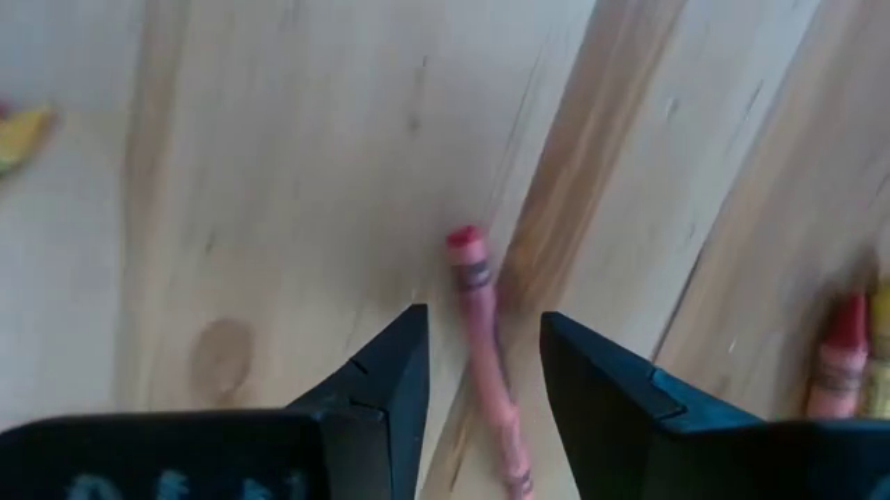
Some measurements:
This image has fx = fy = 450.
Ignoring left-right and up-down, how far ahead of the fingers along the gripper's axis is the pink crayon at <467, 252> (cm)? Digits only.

0.7

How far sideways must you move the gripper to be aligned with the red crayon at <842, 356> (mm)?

84 to the right

